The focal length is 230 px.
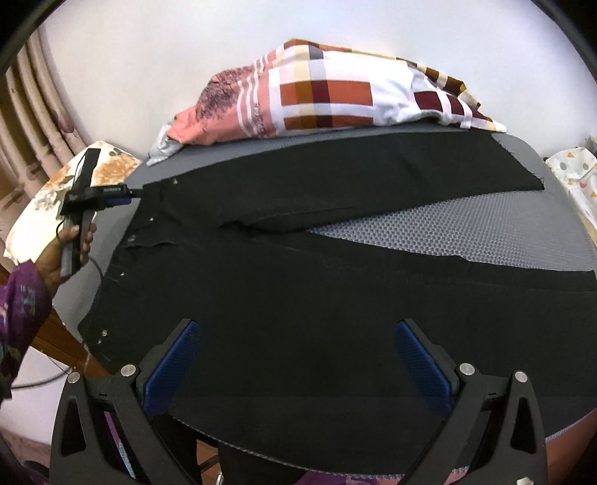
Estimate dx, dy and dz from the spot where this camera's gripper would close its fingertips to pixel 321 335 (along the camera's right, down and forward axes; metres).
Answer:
(0.018, 0.029, 0.045)

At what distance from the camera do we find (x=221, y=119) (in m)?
0.409

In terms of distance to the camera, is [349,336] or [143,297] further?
[143,297]

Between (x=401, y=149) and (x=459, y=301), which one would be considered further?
(x=401, y=149)

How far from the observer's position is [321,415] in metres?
0.139

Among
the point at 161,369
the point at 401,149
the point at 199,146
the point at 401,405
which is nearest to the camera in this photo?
the point at 161,369

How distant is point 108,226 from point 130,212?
84 mm

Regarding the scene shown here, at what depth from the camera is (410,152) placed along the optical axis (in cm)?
30.2

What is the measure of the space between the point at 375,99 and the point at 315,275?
1.155ft

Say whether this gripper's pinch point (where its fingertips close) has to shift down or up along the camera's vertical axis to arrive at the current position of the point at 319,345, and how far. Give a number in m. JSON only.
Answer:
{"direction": "down", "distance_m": 0.036}

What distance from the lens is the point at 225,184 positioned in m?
0.337

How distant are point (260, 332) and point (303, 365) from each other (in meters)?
0.047

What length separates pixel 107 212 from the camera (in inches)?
18.66

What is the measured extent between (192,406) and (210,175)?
1.166 feet

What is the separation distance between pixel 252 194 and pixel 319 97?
0.227 metres

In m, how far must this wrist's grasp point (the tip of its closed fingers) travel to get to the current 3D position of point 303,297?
0.064

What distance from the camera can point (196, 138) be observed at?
1.522 feet

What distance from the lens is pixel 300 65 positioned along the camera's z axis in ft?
1.103

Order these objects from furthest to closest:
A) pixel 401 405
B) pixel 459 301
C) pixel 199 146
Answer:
pixel 199 146 → pixel 459 301 → pixel 401 405

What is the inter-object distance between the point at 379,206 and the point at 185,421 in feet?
0.995

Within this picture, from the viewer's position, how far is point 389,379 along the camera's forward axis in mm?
144

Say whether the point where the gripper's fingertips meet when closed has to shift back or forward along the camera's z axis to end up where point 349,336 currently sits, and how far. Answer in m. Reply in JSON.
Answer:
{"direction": "forward", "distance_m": 0.040}

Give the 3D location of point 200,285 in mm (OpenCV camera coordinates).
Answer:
(-100, 34, 224)

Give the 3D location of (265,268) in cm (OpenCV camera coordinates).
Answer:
(-2.9, 1.4, 21.5)

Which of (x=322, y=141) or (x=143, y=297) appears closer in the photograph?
(x=143, y=297)

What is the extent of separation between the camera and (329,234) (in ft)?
0.811

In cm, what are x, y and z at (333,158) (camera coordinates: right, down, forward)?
(5.5, -14.2, 32.2)
